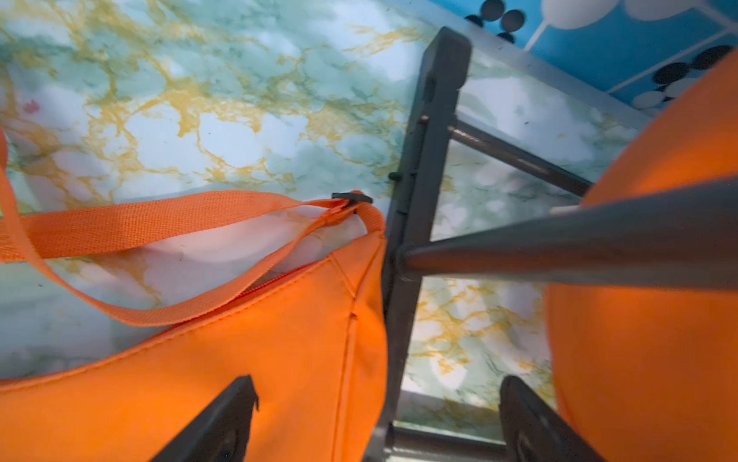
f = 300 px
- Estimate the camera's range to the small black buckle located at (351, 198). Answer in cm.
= 17.7
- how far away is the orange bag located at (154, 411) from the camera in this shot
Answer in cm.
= 13.2
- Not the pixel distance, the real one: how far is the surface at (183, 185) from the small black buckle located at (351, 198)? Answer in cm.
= 9.5
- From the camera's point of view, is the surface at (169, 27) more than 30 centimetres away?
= nope
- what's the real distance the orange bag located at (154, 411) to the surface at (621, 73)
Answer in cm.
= 42.9
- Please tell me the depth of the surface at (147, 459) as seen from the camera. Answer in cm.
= 12.9
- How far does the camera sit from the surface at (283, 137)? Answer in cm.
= 18.4
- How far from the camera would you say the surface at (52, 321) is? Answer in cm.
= 14.3
